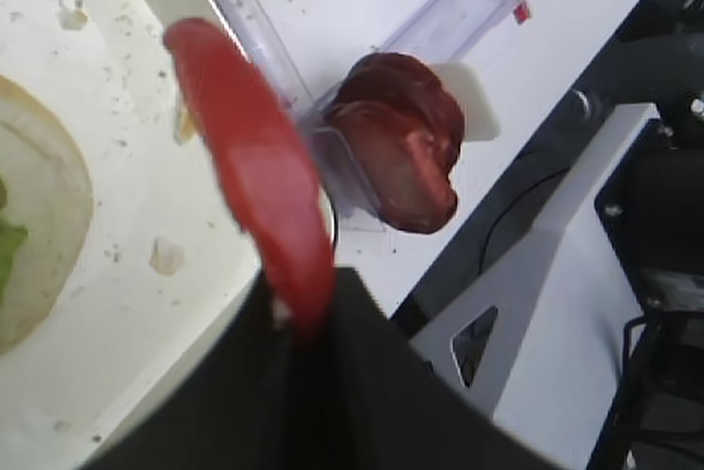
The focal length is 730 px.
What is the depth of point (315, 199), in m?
0.10
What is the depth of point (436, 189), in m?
0.26
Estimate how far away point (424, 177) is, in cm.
25.7
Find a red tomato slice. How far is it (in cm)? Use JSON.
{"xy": [250, 169], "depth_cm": 9.4}
